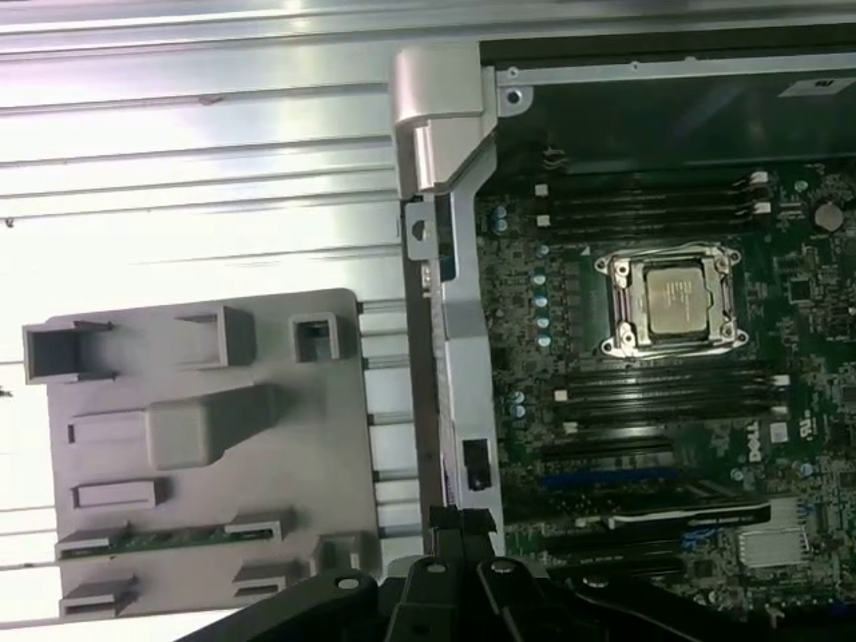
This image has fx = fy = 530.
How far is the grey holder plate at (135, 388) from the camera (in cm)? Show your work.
True size ≈ 21.6 cm
Edges: (53, 470), (369, 439)
Size in the image = √((369 − 53)² + (470 − 439)²) = 318 px
Distance = focal length × true size ÷ size in the image = 530 × 21.6 ÷ 318 = 36.0 cm
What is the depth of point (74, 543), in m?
0.34
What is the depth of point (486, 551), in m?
0.14
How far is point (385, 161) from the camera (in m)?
0.38
